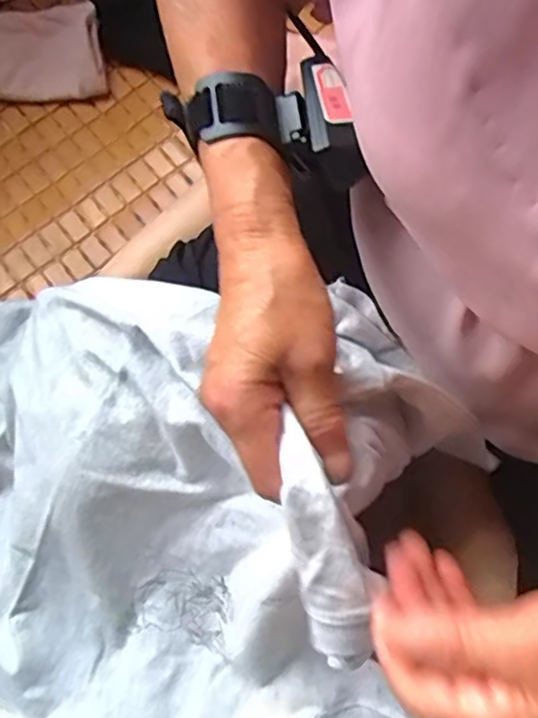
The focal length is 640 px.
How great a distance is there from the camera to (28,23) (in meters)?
0.690

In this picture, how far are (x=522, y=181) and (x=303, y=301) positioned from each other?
0.344ft

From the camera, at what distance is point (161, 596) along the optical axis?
1.711 feet

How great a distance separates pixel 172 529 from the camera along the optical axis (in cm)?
49.8

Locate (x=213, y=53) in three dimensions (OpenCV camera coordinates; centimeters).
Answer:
(-2.6, -15.1, 31.4)

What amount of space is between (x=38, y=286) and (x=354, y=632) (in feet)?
1.519

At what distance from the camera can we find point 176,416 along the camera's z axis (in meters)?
0.440

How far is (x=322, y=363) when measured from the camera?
0.915 ft

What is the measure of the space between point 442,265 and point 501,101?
0.092 metres

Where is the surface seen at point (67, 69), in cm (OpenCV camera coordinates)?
(-20.2, -29.9, 67.4)

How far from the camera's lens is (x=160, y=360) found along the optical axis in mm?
446

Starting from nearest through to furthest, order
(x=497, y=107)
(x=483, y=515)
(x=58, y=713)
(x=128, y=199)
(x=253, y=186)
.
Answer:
(x=497, y=107) → (x=253, y=186) → (x=483, y=515) → (x=58, y=713) → (x=128, y=199)

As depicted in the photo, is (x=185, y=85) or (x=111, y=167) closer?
(x=185, y=85)

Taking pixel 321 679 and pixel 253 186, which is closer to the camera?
pixel 253 186

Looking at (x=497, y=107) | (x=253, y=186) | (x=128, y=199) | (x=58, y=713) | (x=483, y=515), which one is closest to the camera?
(x=497, y=107)

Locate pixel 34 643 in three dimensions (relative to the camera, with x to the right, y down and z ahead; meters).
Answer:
(-0.175, 0.215, 0.537)

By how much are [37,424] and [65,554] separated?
0.334 feet

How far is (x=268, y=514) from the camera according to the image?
463mm

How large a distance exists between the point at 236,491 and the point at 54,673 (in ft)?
0.694

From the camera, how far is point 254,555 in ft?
1.566

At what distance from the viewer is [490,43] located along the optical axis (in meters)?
0.190

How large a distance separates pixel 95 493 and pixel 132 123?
389mm
